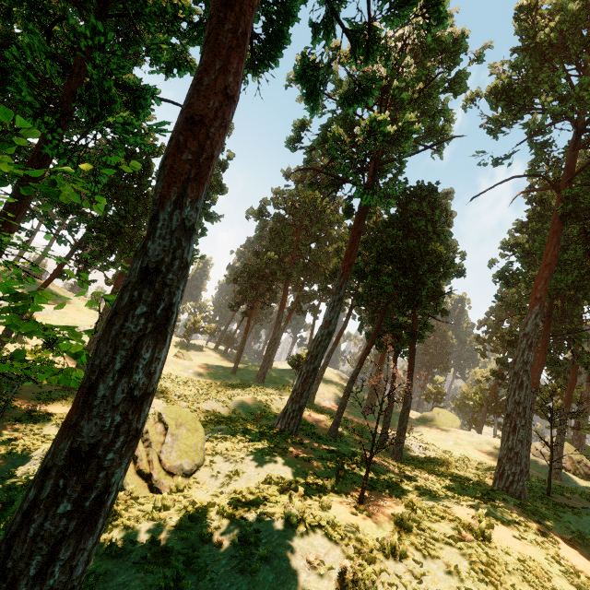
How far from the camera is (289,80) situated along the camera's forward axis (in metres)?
23.8

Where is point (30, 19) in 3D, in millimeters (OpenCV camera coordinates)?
(-12702, -13234, 14188)

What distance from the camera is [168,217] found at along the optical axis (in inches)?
148

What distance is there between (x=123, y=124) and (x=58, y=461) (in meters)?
9.43

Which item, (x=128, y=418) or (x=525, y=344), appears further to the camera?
(x=525, y=344)

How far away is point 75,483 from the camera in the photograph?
10.2 feet

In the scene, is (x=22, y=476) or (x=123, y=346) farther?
(x=22, y=476)

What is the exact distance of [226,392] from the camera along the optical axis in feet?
105

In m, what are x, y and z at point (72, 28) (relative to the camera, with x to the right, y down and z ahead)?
(-7.90, -9.47, 10.47)

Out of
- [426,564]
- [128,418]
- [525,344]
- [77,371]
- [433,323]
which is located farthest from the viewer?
[433,323]

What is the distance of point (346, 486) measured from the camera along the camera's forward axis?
1241 centimetres

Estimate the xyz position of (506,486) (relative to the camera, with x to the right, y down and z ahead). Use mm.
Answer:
(11083, 10020, 15453)

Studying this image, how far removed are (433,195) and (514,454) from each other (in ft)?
66.4

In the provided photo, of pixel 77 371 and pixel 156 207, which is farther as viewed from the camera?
pixel 77 371

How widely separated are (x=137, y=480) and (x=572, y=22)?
33.3 metres

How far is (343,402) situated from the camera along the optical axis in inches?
975

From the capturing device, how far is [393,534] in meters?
9.39

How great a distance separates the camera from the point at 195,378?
3709 centimetres

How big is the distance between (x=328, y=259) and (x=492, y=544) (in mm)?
50522

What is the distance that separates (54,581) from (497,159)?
2795 centimetres

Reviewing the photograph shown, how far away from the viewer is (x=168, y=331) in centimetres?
374

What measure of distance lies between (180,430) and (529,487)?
2278 centimetres

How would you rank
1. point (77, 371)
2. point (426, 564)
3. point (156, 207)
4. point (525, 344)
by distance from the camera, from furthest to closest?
point (525, 344)
point (426, 564)
point (77, 371)
point (156, 207)
